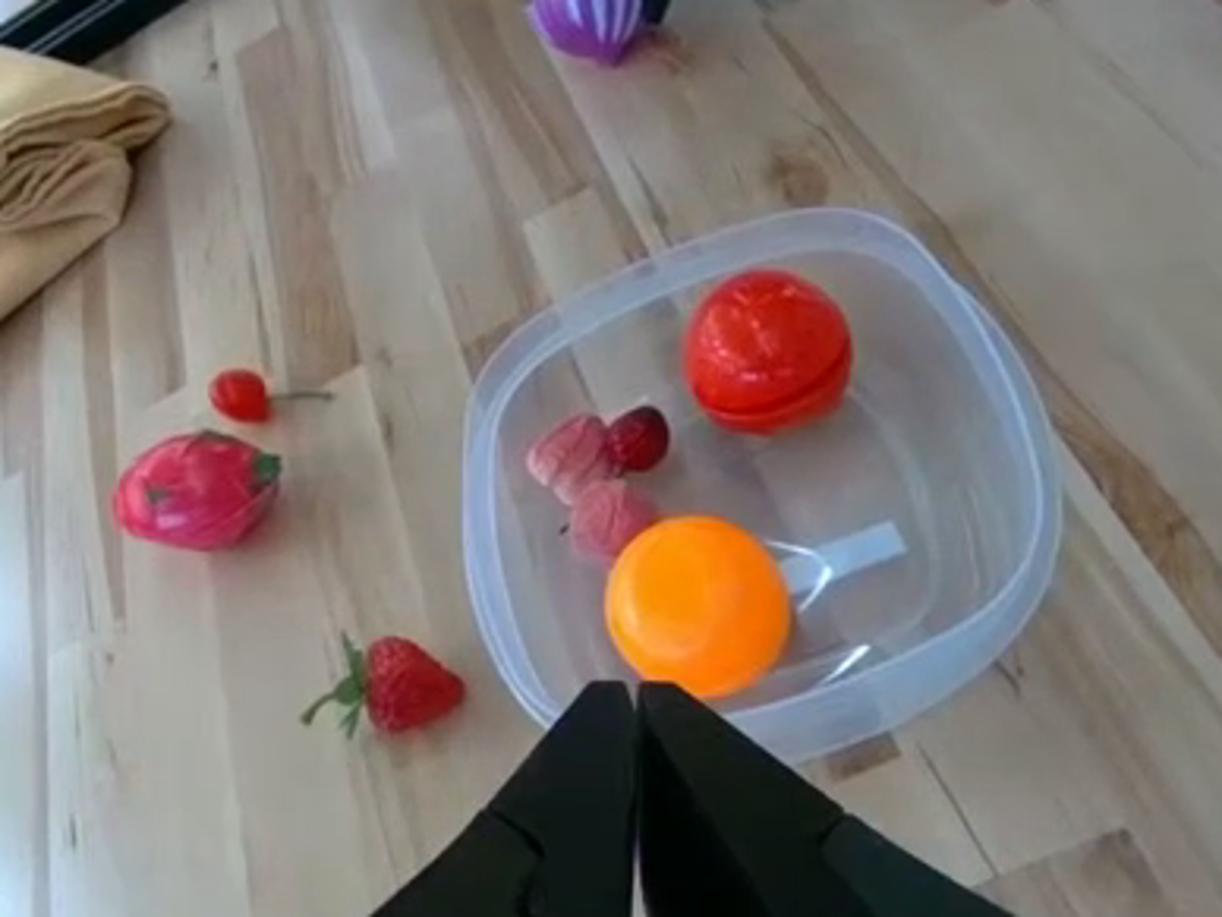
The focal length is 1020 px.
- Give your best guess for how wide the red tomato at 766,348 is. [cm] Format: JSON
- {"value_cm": 5}
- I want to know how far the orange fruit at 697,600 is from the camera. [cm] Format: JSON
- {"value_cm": 28}
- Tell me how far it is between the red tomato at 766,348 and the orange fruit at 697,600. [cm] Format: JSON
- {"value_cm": 8}
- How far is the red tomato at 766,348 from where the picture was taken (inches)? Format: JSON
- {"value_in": 12}
